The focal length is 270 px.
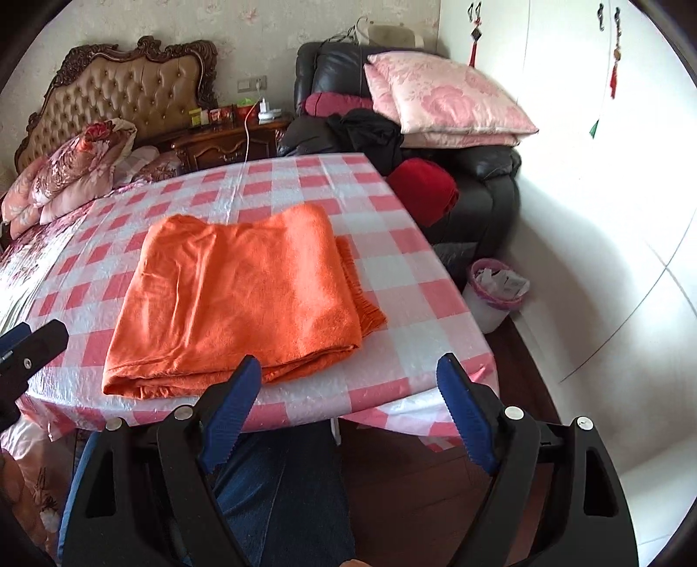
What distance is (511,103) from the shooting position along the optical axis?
26.62 inches

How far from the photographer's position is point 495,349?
3.108 ft

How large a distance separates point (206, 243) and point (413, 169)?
2.003 ft

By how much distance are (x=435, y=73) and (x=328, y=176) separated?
2.137ft

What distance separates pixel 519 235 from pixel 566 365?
536 millimetres

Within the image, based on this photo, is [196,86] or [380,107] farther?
[196,86]

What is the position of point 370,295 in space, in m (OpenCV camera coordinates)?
(0.022, 0.006, 0.307)

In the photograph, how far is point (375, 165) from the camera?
732 mm

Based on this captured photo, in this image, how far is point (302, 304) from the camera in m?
0.25

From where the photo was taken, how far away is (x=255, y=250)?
12.06 inches

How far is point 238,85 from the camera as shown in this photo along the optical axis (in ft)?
3.69

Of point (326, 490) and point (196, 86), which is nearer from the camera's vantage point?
point (326, 490)

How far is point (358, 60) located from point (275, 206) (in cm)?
100.7

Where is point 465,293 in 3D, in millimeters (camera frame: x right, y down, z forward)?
(444, 11, 984)

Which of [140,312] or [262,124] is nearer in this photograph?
[140,312]

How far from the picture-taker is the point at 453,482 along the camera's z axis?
2.077 ft

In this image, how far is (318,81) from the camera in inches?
39.04
